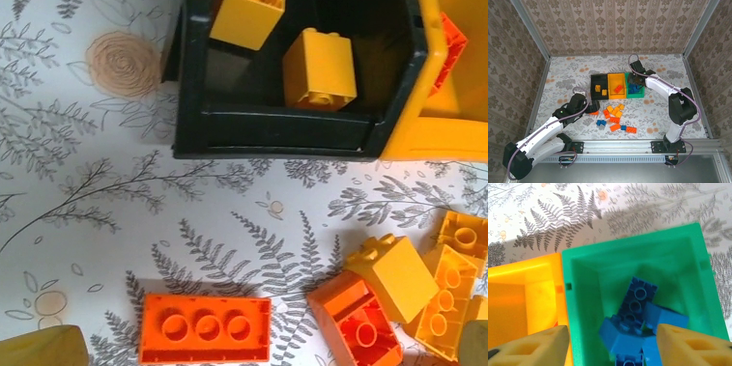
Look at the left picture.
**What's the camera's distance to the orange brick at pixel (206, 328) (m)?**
0.182

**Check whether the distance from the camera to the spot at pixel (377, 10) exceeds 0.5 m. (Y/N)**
N.

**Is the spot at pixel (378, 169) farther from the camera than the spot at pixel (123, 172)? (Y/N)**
Y.

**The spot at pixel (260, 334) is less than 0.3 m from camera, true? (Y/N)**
Y.

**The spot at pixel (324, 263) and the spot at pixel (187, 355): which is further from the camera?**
spot at pixel (324, 263)

